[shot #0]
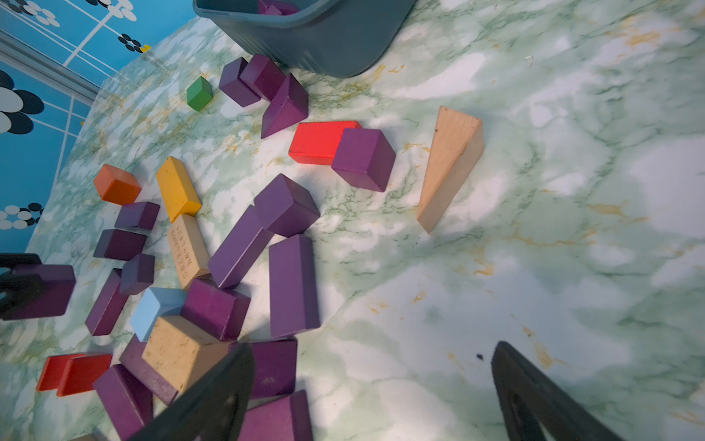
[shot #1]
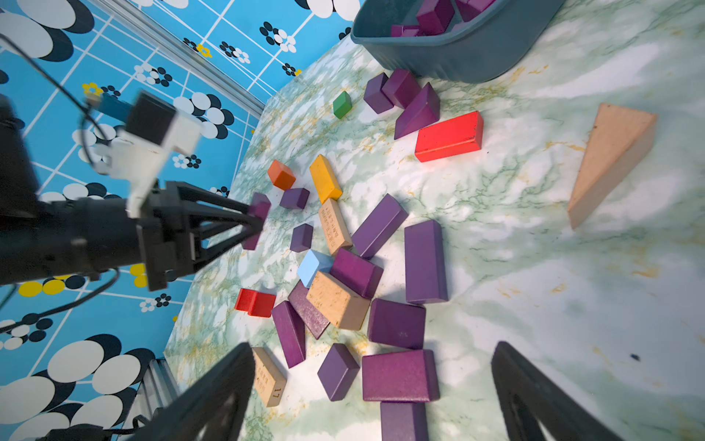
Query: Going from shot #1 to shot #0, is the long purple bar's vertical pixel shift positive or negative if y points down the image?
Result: positive
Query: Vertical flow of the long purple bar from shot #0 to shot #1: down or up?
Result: up
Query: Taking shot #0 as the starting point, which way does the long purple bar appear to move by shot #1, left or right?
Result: right
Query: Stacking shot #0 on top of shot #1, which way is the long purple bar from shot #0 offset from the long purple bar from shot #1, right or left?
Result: left
